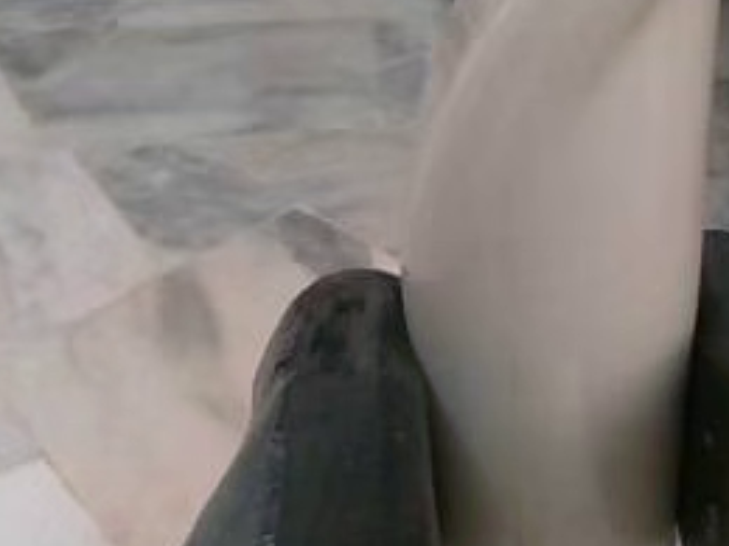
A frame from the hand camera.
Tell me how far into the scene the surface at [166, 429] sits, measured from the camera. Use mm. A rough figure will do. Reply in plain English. The surface at [166, 429] lies at roughly 1043 millimeters from the camera.
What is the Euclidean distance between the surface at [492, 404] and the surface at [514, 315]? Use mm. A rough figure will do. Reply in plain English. The 3D distance between the surface at [492, 404] and the surface at [514, 315] comes to 8 millimeters.
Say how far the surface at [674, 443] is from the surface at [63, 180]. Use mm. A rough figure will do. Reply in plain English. The Euclidean distance from the surface at [674, 443] to the surface at [63, 180] measures 1317 millimeters.
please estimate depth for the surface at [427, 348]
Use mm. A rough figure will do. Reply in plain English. Judging by eye, the surface at [427, 348] is 81 millimeters from the camera.
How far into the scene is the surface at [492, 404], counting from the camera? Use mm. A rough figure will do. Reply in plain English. The estimated depth of the surface at [492, 404] from the camera is 78 millimeters.
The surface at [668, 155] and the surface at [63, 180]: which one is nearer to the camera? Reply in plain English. Comparing the surface at [668, 155] with the surface at [63, 180], the nearer to the camera is the surface at [668, 155].
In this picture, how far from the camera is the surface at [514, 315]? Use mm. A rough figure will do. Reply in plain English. The camera depth at the surface at [514, 315] is 74 millimeters.
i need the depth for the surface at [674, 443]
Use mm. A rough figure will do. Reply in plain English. The camera is separated from the surface at [674, 443] by 82 millimeters.
